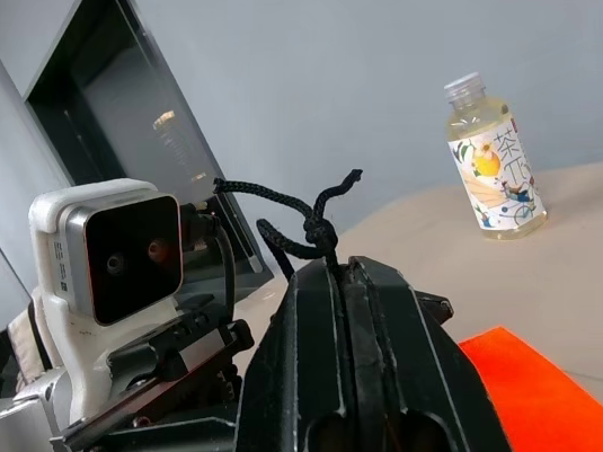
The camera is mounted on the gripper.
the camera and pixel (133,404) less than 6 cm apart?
No.
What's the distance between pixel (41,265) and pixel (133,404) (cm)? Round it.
6 cm.
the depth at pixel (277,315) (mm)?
77 mm.
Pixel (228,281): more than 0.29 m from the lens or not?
No.
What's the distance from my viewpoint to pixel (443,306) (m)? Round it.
0.17 m.
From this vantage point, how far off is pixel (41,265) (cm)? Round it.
16 cm.
